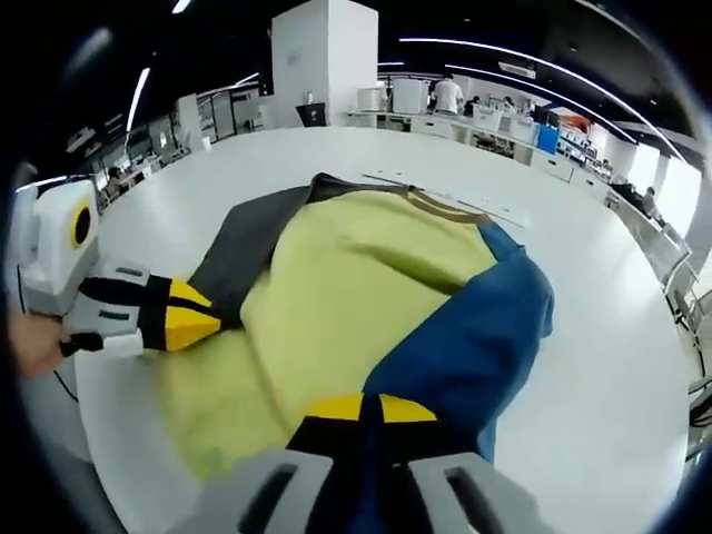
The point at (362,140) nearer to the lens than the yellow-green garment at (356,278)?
no
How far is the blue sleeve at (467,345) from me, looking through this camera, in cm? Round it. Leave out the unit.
12
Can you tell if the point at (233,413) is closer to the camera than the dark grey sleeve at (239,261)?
yes
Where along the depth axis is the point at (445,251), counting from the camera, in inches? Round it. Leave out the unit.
9
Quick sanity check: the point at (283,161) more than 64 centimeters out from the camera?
no
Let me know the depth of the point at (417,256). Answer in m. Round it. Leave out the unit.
0.21
